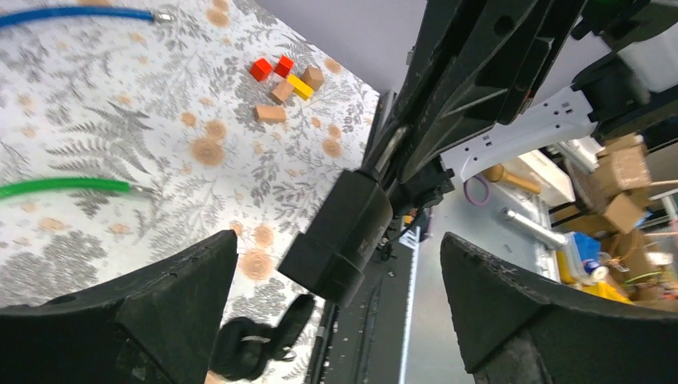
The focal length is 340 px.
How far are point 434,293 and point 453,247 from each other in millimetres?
507

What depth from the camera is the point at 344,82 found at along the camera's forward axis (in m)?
0.72

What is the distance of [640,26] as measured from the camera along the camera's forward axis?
231mm

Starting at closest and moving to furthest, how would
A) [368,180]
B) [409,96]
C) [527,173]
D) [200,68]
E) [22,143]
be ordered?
[368,180], [409,96], [22,143], [200,68], [527,173]

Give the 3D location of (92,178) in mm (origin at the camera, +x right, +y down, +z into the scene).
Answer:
(-275, -20, 377)

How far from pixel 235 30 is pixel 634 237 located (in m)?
3.60

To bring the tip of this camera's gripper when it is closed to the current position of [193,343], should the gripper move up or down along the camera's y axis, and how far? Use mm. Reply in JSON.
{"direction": "down", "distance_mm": 27}

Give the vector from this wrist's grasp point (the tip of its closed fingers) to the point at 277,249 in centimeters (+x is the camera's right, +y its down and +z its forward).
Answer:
(-8.4, 5.5, 32.4)

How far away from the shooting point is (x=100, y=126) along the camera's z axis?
0.41m

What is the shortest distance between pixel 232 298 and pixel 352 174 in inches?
13.16

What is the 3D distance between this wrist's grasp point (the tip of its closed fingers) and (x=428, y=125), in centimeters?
6.7

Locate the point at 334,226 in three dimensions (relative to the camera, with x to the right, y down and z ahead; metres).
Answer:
(-0.002, 0.011, 0.127)

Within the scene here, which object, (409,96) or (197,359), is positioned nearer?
(197,359)

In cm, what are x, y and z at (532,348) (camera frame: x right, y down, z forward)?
(4.3, 3.4, 7.6)

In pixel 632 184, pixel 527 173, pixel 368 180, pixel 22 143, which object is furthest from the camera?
pixel 632 184

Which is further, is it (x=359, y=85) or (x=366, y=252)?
(x=359, y=85)

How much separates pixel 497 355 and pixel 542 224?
981mm

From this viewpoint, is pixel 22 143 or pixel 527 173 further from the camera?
pixel 527 173

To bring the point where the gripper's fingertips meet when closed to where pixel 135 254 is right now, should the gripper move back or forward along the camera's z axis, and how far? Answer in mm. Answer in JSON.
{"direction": "forward", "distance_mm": 227}

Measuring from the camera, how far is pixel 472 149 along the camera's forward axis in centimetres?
48.8

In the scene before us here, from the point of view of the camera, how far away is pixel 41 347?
5.3 centimetres

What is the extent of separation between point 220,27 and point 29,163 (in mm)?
370

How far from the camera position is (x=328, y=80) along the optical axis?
695 mm

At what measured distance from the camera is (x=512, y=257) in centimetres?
78.4

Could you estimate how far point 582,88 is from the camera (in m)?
0.44

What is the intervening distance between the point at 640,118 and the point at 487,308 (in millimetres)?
458

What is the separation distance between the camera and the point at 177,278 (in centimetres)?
9.5
